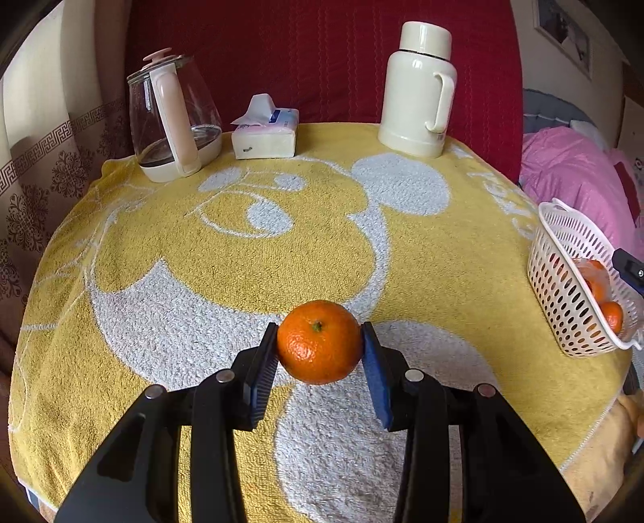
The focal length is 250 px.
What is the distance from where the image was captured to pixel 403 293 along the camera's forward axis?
181mm

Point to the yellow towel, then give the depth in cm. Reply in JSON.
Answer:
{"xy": [161, 250], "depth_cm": 20.9}

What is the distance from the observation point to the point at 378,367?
3.28 inches

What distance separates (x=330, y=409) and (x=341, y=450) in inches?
1.04

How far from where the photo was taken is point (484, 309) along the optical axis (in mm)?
168

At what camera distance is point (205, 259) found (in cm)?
20.3

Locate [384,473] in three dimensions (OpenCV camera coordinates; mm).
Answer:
(36, 114, 96)

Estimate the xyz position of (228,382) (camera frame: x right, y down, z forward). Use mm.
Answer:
(-31, 40, 73)

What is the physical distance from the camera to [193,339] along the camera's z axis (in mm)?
152

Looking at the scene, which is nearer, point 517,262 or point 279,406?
point 279,406

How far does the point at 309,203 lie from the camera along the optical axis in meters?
0.253

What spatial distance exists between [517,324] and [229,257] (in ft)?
0.845

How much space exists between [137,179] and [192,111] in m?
0.151

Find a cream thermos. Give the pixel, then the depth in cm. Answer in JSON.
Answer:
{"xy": [421, 89], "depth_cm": 28.3}

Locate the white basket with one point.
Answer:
[564, 282]

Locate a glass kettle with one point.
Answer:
(173, 121)

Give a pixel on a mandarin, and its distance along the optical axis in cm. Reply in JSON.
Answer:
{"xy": [319, 342], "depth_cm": 9.7}

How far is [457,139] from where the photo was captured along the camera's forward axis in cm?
79.6

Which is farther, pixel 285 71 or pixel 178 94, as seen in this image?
pixel 285 71

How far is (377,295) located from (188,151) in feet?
0.901

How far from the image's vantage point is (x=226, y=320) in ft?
0.539

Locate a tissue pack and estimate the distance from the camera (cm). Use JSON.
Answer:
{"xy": [266, 131], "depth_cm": 30.6}

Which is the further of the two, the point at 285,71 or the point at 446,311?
the point at 285,71
